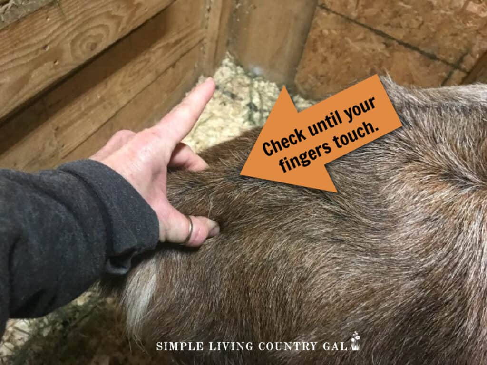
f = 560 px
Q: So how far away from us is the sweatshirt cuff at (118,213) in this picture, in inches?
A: About 19.6 inches from the camera.
